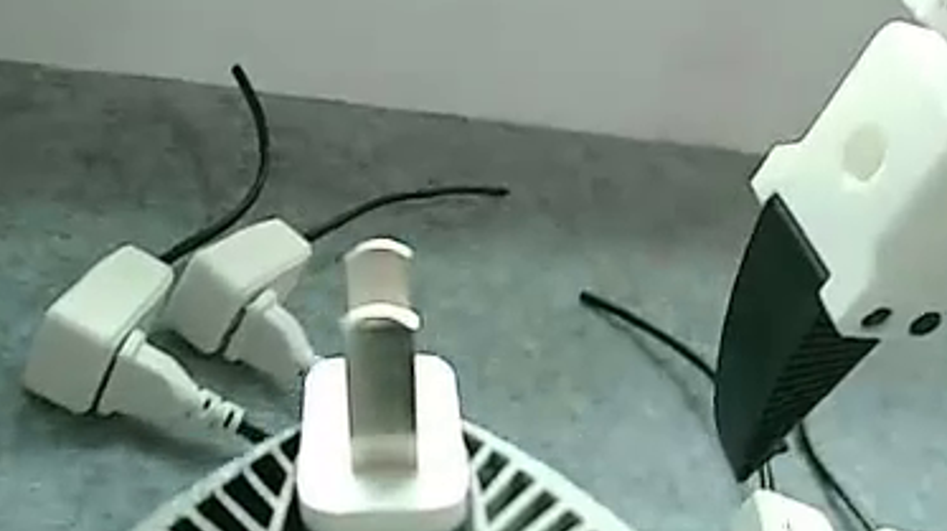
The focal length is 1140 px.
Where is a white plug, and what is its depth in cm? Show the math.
Pixel: (384, 478)
Endpoints: (298, 495), (465, 495)
Size in the image = 465 - 298 = 167 px
Physical size ≈ 1.7 cm
Depth = focal length · physical size / size in the image = 1140 · 1.7 / 167 = 11.6 cm
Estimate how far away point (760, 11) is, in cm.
58.7
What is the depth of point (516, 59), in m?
0.55
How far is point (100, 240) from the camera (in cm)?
39.0
